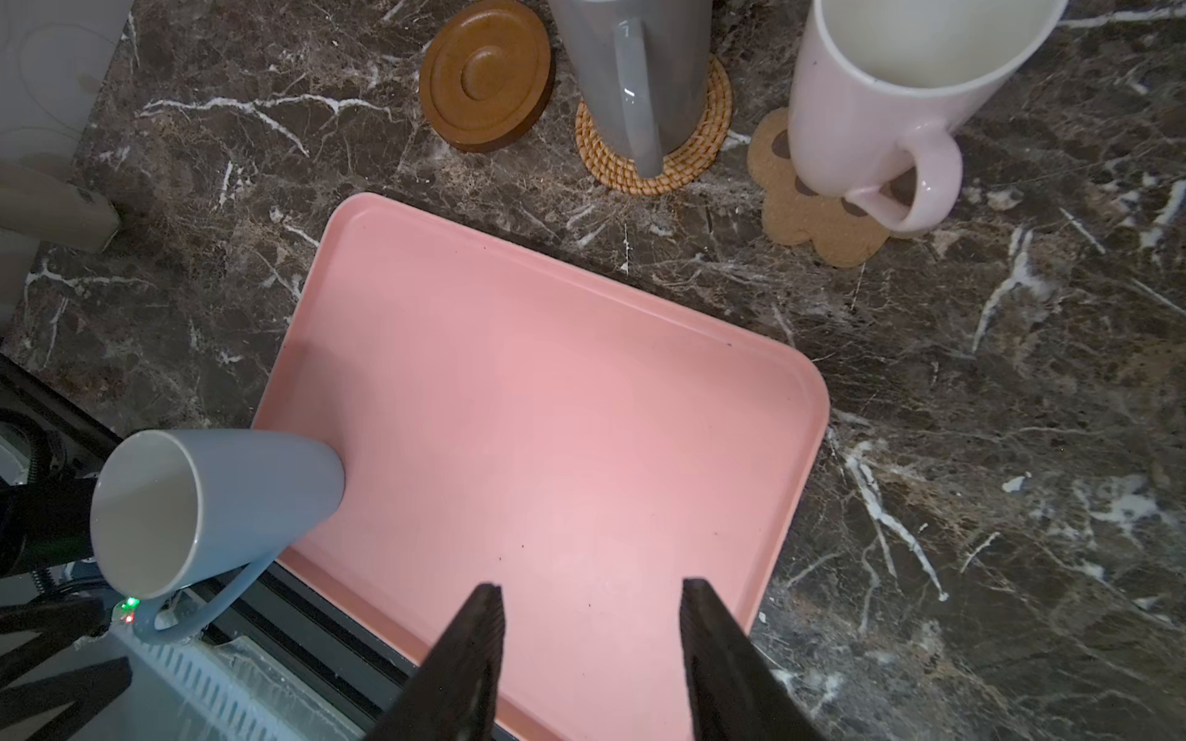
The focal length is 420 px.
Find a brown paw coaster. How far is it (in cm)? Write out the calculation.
Location: (800, 217)
Endpoints: (751, 141), (855, 266)
Size in pixels = √((855 − 751)² + (266 − 141)²) = 163 px
Actual size ≈ 9.8 cm
Distance = focal length × actual size ÷ size in pixels = 420 × 9.8 ÷ 163 = 25.3 cm
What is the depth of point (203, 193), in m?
0.387
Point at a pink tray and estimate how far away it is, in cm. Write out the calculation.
Location: (574, 438)
Endpoints: (264, 396), (765, 583)
Size in pixels = √((765 − 264)² + (583 − 396)²) = 535 px
Actual size ≈ 38.5 cm
Distance = focal length × actual size ÷ size in pixels = 420 × 38.5 ÷ 535 = 30.2 cm
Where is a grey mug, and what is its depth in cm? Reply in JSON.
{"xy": [636, 44], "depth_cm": 17.8}
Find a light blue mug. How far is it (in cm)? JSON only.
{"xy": [204, 500], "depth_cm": 21.4}
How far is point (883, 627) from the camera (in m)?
0.227
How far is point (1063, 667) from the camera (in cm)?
20.8
